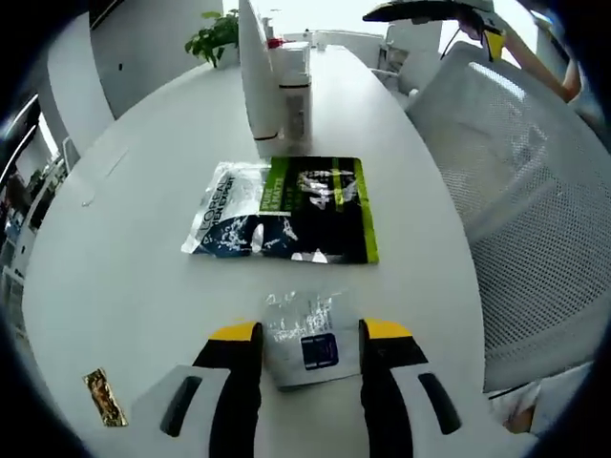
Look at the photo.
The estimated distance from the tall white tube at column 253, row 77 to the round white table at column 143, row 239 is 0.188 m.
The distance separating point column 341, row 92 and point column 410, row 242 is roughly 0.348 m.
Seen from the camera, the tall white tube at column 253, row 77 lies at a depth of 0.127 m.
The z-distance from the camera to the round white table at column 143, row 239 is 0.158 m.
